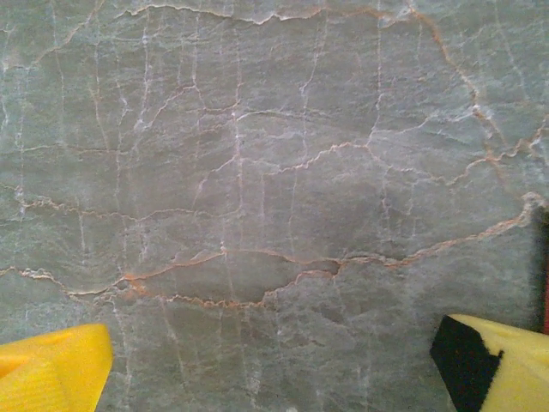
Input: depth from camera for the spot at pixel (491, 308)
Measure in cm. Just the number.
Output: 9
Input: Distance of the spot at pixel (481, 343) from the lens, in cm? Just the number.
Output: 8
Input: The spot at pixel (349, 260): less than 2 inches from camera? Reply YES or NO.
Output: NO
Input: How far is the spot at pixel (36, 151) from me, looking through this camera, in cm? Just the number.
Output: 13
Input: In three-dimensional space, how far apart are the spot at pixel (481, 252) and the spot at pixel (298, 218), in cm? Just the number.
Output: 5
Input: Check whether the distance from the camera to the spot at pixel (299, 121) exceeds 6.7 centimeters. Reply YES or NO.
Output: YES
